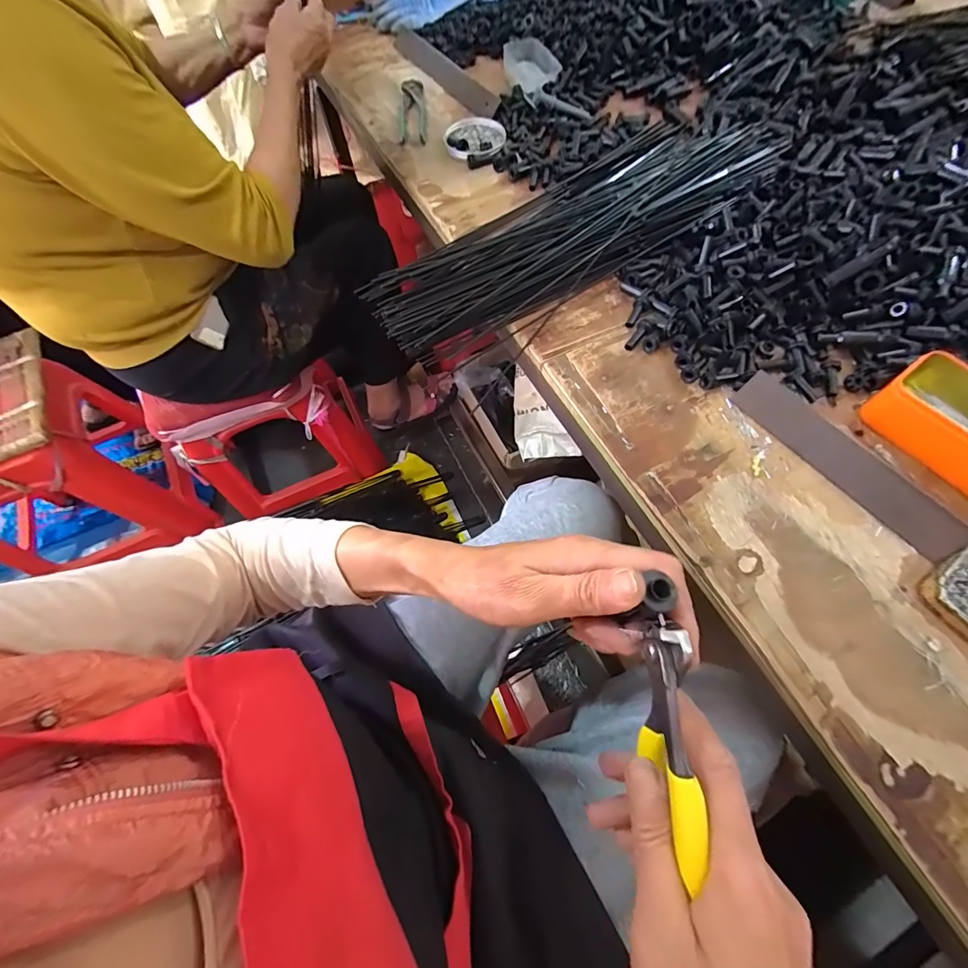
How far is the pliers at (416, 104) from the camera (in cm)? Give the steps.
Edge pixels: (418, 80), (420, 144)
True size across the view ≈ 10.2 cm
Size in the image = sqrt((420 - 418)^2 + (144 - 80)^2) = 64 px
Focal length ≈ 440 px
Distance = focal length * true size / size in the image = 440 * 10.2 / 64 = 70.1 cm
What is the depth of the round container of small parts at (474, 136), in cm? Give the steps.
Edge pixels: (443, 138), (506, 138)
True size across the view ≈ 9.3 cm
Size in the image = 506 - 443 = 63 px
Distance = focal length * true size / size in the image = 440 * 9.3 / 63 = 65.0 cm
